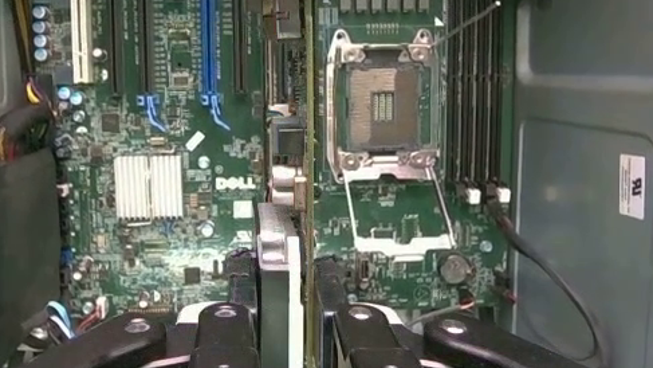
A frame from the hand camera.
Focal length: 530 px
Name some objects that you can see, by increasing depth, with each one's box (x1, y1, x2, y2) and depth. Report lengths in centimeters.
- silver heatsink: [114, 154, 184, 222]; 34.9 cm
- black cable: [516, 298, 595, 363]; 34.9 cm

